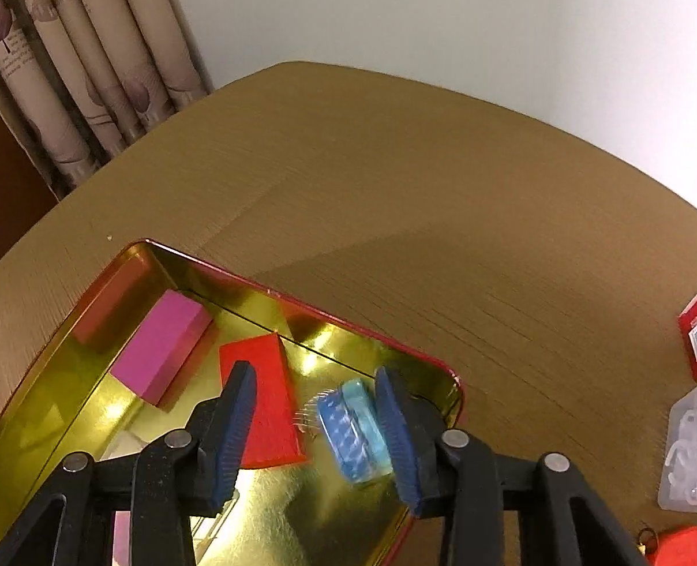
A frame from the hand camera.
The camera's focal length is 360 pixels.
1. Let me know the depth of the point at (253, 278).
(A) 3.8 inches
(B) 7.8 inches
B
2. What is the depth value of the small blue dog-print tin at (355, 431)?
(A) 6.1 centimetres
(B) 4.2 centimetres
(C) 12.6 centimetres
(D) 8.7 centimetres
C
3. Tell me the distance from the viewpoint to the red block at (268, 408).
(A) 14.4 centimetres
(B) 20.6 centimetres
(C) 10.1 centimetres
A
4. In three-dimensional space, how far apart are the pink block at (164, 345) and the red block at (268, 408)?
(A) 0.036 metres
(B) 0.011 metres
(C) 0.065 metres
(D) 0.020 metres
C
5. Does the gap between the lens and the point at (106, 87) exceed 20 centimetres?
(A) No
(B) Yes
B
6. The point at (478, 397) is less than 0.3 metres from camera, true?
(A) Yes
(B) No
A
